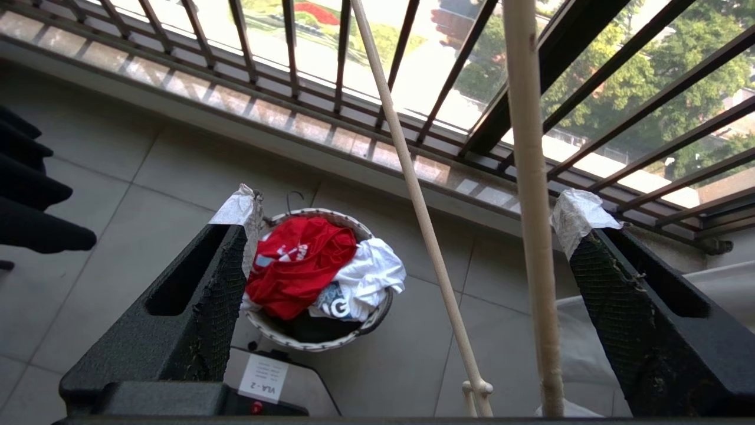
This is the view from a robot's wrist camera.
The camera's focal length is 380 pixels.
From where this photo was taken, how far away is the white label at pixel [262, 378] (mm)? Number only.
943

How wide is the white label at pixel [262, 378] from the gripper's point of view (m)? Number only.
0.100

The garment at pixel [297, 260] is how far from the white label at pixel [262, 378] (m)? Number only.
0.324

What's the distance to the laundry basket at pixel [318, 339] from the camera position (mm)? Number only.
932

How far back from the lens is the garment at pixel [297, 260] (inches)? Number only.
34.6

